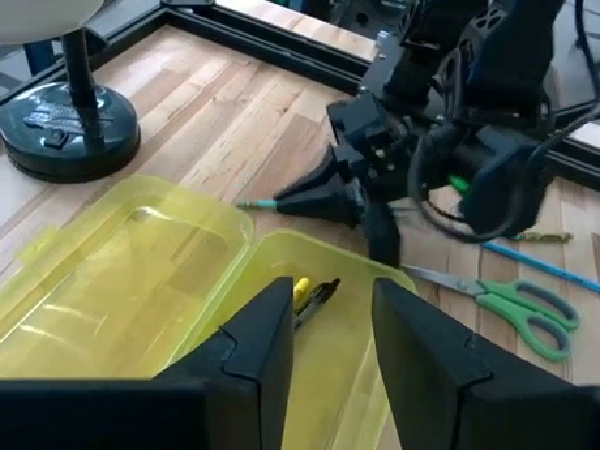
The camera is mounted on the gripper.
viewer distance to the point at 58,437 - 3.5cm.
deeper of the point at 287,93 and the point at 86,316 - The point at 287,93.
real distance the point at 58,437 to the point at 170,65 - 58.7cm.
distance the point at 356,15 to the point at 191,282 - 227.1cm.
